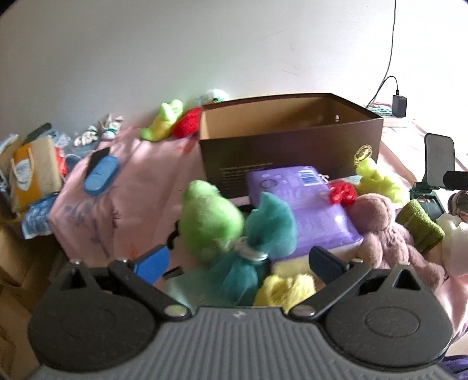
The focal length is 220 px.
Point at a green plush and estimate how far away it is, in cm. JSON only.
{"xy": [209, 222], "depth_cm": 22.3}
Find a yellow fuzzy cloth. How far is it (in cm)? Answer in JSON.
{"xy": [285, 289], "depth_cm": 17.1}
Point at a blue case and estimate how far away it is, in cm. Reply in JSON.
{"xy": [101, 174], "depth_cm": 47.2}
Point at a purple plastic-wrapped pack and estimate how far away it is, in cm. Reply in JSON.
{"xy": [304, 210], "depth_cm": 22.6}
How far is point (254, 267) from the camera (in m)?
0.192
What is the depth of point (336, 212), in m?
0.221
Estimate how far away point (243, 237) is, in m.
0.202
